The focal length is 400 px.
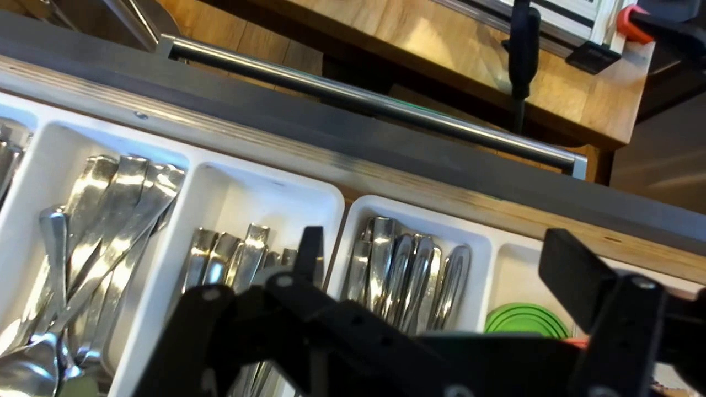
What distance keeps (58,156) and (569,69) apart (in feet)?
1.61

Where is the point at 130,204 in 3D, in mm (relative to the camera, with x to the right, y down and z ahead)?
(-187, 4, 339)

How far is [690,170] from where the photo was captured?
0.94 metres

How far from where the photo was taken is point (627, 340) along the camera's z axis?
0.09 meters

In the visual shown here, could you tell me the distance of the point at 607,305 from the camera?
0.10 metres

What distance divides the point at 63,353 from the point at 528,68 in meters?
0.47

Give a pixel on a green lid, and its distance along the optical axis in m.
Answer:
(527, 320), 0.359 m

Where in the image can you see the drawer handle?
[375, 102]

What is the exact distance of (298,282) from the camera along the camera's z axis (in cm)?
11.5

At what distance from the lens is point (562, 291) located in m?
0.14

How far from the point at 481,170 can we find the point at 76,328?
0.32m

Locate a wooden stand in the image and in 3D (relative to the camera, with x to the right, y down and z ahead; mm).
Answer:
(579, 94), at (238, -112, 430)

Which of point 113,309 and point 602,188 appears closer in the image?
point 602,188

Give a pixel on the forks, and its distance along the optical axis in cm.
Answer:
(389, 264), 34.3 cm

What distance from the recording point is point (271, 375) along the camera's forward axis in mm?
322

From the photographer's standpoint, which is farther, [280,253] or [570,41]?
[570,41]

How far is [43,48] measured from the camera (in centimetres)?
25.0

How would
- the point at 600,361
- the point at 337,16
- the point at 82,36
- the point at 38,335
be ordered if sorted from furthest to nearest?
1. the point at 337,16
2. the point at 38,335
3. the point at 82,36
4. the point at 600,361

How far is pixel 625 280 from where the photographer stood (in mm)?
117

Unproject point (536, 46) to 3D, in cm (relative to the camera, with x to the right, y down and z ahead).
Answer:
(17.5, -14.9, 39.1)

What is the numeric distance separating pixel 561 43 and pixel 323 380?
44.6 cm
